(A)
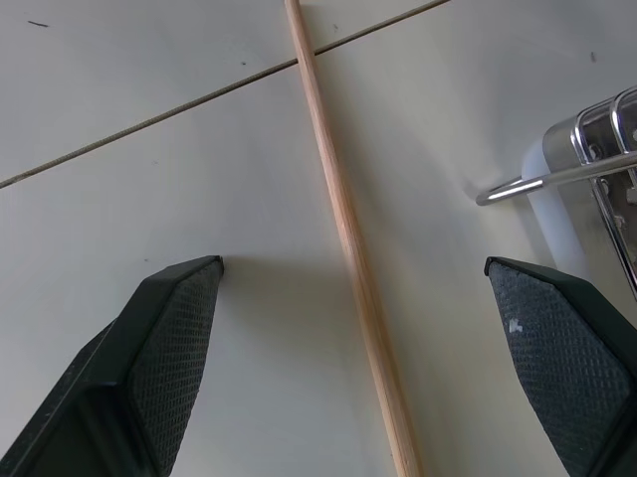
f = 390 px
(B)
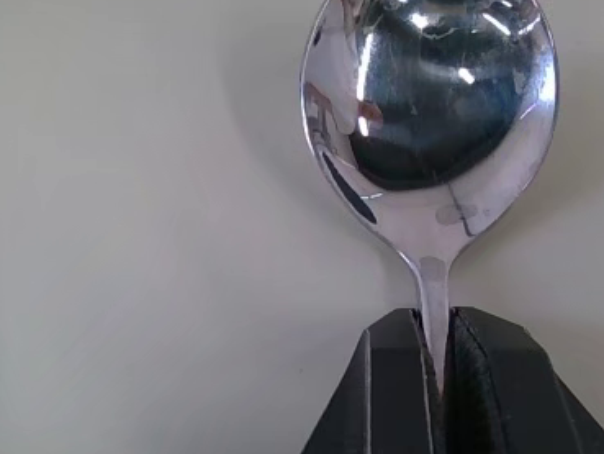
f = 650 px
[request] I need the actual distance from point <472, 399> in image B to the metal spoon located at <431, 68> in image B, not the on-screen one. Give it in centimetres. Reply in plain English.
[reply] Between point <472, 399> in image B and the metal spoon located at <431, 68> in image B, the distance is 6 centimeters.
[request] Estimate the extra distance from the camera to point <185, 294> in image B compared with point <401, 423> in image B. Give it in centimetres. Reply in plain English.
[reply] The additional distance from the camera to point <185, 294> in image B, beyond point <401, 423> in image B, is 5 centimeters.
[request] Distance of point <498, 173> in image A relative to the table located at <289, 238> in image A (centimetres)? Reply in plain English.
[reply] The table located at <289, 238> in image A and point <498, 173> in image A sit about 7 centimeters from each other.
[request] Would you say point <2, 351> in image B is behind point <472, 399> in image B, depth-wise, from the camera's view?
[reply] Yes.
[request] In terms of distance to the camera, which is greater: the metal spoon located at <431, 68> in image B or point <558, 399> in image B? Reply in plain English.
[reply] In terms of distance to the camera, between the metal spoon located at <431, 68> in image B and point <558, 399> in image B the larger belongs to the metal spoon located at <431, 68> in image B.
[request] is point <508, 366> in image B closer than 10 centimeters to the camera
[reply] Yes.
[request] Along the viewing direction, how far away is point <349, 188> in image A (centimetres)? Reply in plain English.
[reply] Looking through the camera, point <349, 188> in image A is about 11 centimeters away.
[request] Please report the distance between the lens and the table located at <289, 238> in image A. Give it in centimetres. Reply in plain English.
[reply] The estimated depth of the table located at <289, 238> in image A from the camera is 11 centimeters.
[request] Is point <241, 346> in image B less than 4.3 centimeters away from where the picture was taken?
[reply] No.
